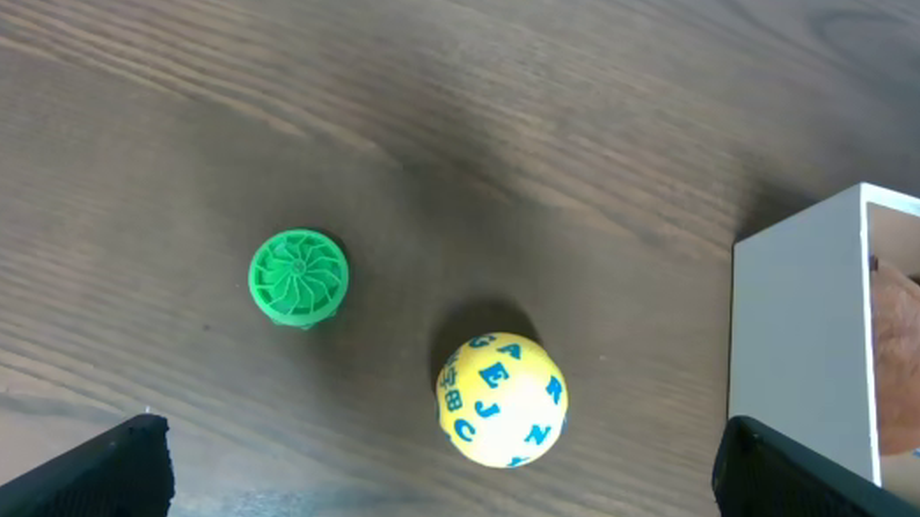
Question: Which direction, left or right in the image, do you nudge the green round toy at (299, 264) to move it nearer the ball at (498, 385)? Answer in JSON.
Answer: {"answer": "right"}

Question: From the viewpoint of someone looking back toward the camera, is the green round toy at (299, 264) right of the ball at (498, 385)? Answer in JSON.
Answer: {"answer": "yes"}

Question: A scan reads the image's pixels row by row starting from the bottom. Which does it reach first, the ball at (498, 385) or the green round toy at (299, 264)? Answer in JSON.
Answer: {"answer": "the ball"}

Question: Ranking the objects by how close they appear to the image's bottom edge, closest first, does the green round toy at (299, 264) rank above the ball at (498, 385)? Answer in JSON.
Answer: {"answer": "no"}

